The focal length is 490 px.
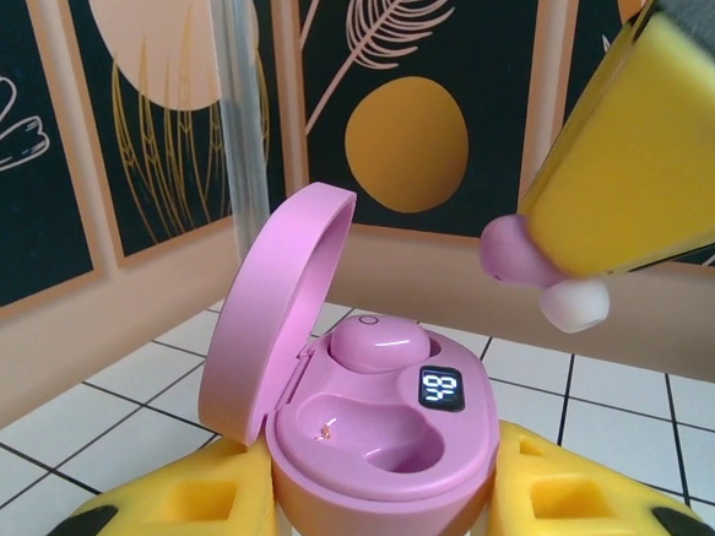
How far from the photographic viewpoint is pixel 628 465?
413mm

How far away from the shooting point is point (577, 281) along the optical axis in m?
0.091

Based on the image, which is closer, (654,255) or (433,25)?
(654,255)

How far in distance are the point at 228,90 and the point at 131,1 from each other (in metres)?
0.172

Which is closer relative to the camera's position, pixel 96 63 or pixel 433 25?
pixel 96 63

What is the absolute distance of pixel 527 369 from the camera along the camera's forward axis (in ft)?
1.813

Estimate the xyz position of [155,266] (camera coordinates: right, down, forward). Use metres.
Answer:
(-0.267, -0.001, 0.646)

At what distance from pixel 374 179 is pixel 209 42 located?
0.297m

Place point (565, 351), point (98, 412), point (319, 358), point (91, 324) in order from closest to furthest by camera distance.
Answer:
point (319, 358) < point (98, 412) < point (91, 324) < point (565, 351)

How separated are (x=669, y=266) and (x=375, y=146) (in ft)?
1.308

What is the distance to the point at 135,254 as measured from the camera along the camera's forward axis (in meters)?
0.615

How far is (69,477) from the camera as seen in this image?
41.8 cm

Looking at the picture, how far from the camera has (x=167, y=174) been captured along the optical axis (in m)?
0.645

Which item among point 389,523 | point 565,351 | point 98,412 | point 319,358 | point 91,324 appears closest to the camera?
point 389,523

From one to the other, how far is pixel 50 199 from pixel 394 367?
0.534 m

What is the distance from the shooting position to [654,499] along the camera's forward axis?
0.062m

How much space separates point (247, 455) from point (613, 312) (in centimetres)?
63.7

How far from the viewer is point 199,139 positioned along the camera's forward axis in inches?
27.04

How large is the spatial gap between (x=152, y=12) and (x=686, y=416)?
743 millimetres

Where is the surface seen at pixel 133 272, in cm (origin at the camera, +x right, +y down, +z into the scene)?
(-28.3, 0.6, 61.6)

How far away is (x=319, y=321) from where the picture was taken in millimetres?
671

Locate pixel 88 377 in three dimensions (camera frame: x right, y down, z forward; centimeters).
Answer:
(-32.0, 13.0, 57.7)
